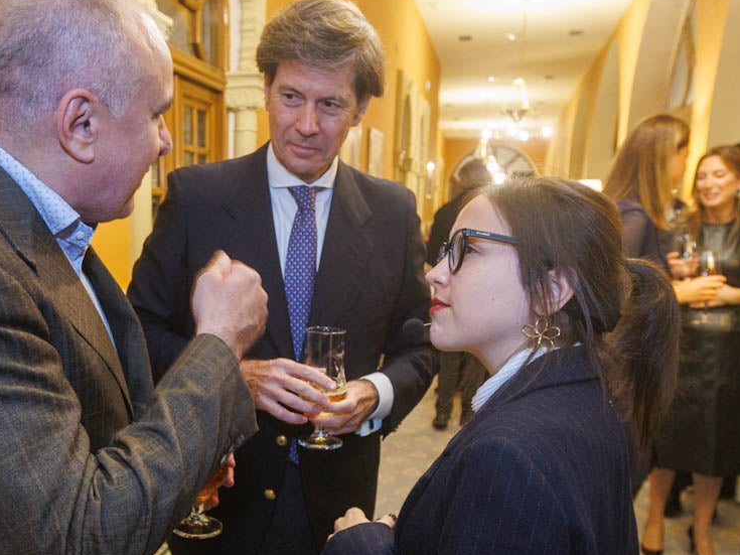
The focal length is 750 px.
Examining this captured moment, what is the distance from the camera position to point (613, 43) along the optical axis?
13.7 metres

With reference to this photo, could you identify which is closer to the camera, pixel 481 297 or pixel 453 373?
pixel 481 297

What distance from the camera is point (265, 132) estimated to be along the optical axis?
4383 mm

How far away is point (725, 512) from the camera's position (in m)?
4.39

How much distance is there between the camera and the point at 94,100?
88 cm

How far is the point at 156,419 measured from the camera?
814 mm

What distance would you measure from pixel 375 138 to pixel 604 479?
6530 mm

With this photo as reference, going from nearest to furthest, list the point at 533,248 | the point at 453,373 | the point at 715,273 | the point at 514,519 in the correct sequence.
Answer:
the point at 514,519 < the point at 533,248 < the point at 715,273 < the point at 453,373

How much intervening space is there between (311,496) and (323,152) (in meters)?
0.71

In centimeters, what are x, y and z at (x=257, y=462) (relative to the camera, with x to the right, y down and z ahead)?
(-23, 38, 149)

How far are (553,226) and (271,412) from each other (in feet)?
1.94

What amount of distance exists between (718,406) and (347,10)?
9.03 feet

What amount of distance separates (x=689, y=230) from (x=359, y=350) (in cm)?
261

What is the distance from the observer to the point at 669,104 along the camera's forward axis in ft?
34.6

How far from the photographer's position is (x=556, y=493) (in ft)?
2.79

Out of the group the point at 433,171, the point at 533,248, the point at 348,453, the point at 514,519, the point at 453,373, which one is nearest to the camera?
the point at 514,519

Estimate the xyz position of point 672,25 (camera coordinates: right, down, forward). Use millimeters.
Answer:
(3441, -2886, 9932)

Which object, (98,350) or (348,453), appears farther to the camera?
(348,453)

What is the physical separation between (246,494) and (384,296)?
520 mm

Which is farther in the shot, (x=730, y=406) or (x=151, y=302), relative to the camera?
(x=730, y=406)

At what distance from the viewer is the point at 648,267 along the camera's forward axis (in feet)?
3.88

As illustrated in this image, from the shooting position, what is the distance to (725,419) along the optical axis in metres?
3.59

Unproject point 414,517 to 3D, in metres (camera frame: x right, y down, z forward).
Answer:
(0.06, 0.32, 1.00)
